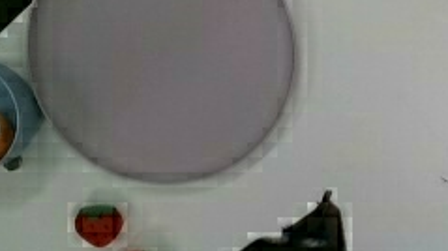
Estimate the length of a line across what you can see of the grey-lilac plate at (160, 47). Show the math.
Physical span ≈ 24.6 cm
Opposite edges: (29, 48), (293, 48)
Apparent span = 293 - 29 = 264 px
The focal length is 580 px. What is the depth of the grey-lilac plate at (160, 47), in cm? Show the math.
Depth = focal length * physical span / apparent span = 580 * 24.6 / 264 = 54.0 cm
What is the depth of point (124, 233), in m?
0.55
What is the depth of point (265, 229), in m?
0.56
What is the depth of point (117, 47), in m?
0.55
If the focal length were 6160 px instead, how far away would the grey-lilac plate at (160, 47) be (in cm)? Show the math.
Depth = focal length * physical span / apparent span = 6160 * 24.6 / 264 = 574.0 cm
